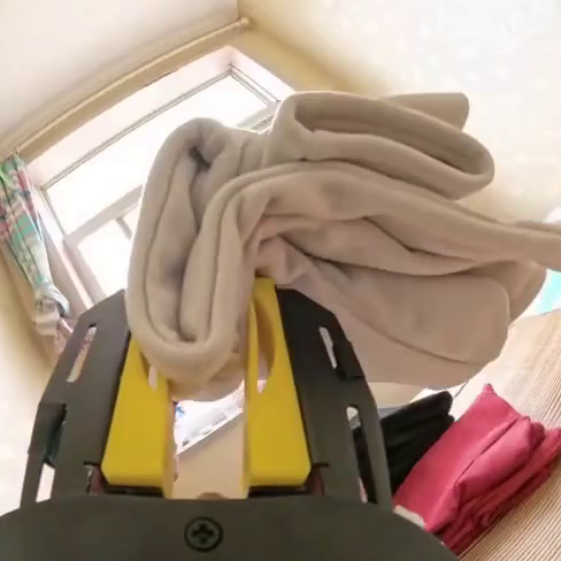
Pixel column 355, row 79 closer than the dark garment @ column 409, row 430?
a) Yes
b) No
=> b
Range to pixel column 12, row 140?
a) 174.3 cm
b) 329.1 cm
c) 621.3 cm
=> a
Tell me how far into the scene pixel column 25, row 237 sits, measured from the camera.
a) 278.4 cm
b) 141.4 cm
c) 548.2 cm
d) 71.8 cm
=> b
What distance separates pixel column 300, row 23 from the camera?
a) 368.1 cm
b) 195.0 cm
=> b
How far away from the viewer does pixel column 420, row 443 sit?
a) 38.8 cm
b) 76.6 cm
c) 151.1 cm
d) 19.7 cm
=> b
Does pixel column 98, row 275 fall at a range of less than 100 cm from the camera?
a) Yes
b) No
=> b
